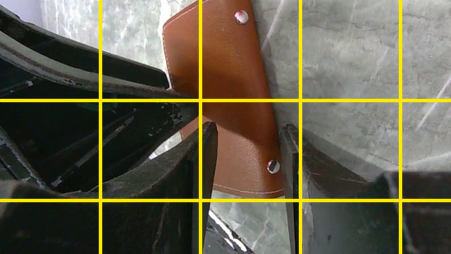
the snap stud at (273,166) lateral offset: Right: 0.9cm
